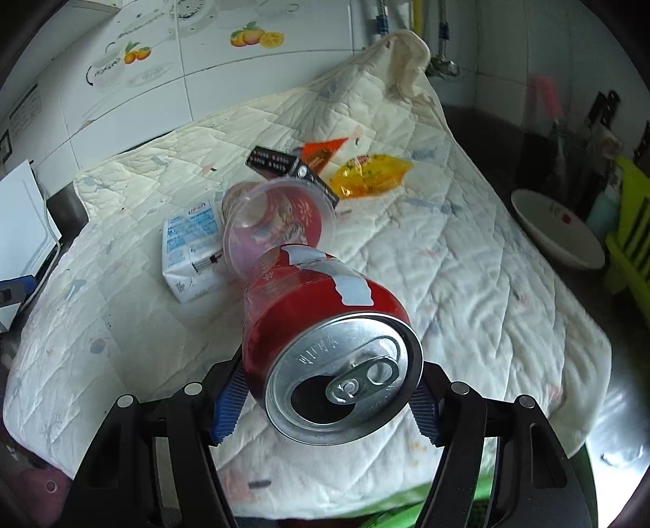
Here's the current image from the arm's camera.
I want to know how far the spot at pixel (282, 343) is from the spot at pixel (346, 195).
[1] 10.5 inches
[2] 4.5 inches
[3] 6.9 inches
1
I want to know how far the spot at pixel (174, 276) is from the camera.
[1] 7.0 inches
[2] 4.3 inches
1
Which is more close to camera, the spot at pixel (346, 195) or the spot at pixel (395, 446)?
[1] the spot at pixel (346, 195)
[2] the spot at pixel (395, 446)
2
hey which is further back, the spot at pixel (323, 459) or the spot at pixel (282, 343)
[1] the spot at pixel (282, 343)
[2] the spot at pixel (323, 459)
2
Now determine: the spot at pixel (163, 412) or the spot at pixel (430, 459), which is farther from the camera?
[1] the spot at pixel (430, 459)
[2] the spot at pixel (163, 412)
1
